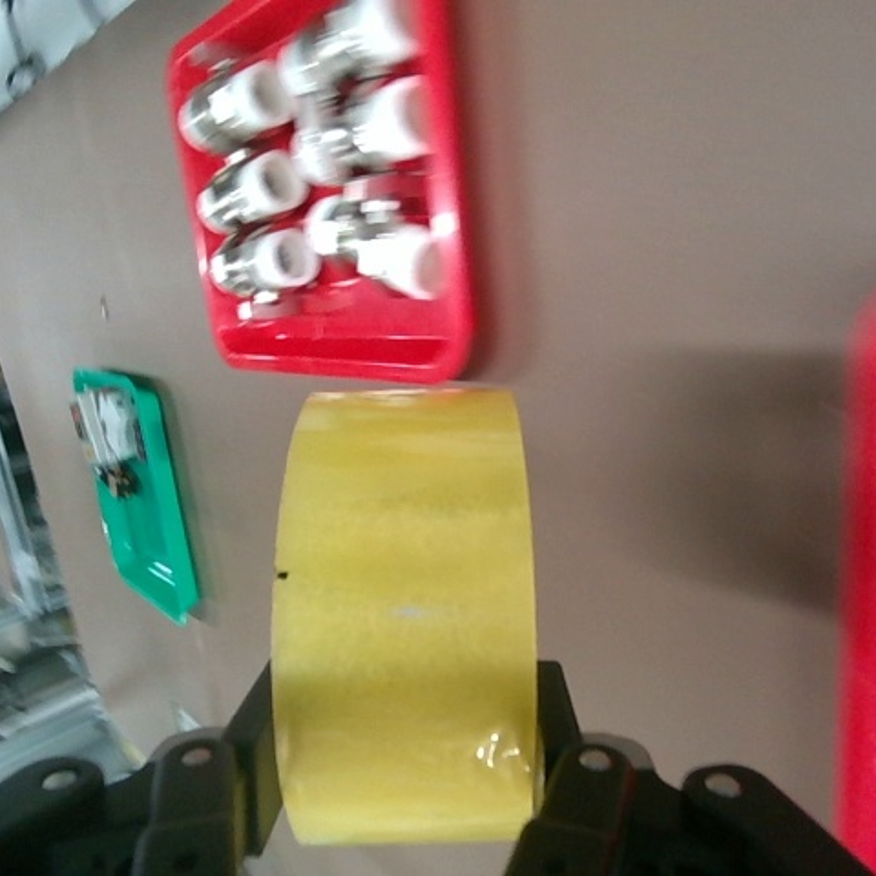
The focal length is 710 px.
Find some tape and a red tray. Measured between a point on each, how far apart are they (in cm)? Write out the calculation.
Tape: pixel (402, 612), depth ≈ 13.3 cm
Red tray: pixel (354, 329), depth ≈ 52.8 cm
Offset across the image ≈ 13.6 cm
Depth offset = 52.8 - 13.3 = 39.5 cm
Total distance = √(offset across the image² + depth offset²) = √(13.6² + 39.5²) = 41.8 cm
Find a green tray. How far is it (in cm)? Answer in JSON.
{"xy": [146, 537], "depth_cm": 100.5}
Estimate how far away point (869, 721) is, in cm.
28.8
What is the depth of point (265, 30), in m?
0.489
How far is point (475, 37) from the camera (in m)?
0.381
